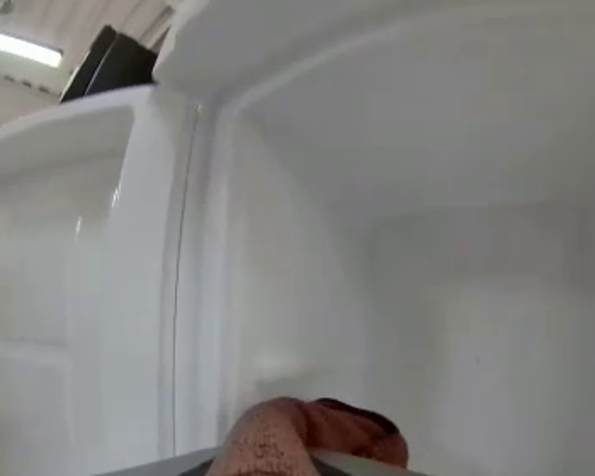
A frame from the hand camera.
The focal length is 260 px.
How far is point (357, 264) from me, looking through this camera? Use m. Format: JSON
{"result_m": 0.237}
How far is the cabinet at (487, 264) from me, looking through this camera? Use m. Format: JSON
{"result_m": 0.200}
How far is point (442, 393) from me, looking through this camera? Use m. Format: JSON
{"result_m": 0.179}
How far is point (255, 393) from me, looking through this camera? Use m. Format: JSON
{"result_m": 0.119}
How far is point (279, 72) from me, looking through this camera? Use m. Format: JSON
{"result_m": 0.133}
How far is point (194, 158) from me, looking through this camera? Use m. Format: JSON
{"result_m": 0.137}
